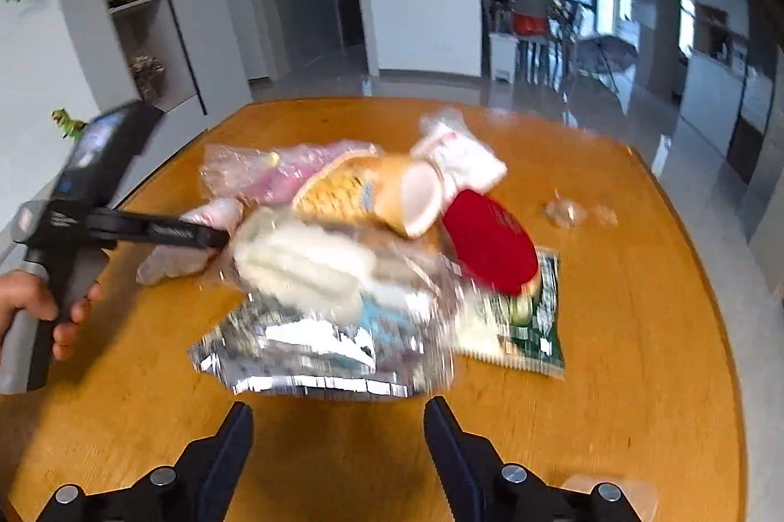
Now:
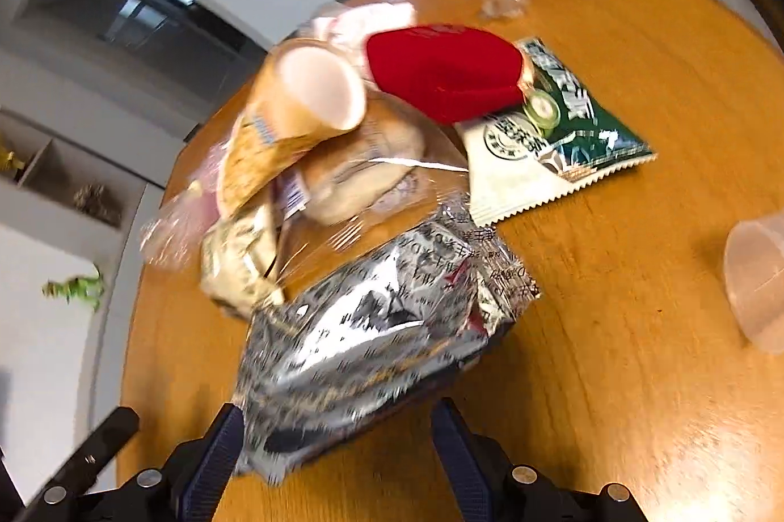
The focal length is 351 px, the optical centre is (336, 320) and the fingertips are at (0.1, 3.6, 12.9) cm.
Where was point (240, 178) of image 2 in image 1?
[324, 206]
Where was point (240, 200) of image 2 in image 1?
[312, 218]
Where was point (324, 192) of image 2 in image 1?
[365, 254]
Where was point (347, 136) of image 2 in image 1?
[401, 237]
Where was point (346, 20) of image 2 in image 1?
[457, 141]
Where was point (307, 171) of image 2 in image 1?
[364, 233]
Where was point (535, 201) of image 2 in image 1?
[478, 354]
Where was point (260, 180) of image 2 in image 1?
[335, 218]
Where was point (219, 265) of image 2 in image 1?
[258, 240]
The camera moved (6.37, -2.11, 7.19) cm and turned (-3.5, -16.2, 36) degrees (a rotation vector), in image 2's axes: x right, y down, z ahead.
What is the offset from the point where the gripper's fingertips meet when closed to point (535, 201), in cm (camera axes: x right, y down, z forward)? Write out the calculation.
Same point in image 1: (478, 354)
Lens distortion: too large to triangulate
Depth ≈ 11.2 cm
Right of the camera ≈ 7.6 cm
Down from the camera ≈ -4.5 cm
From the fingertips = (right, down, depth) - fingertips = (7.6, -4.5, 11.2) - (0.1, 3.6, 12.9) = (7.5, -8.1, -1.7) cm
Between the fingers? no
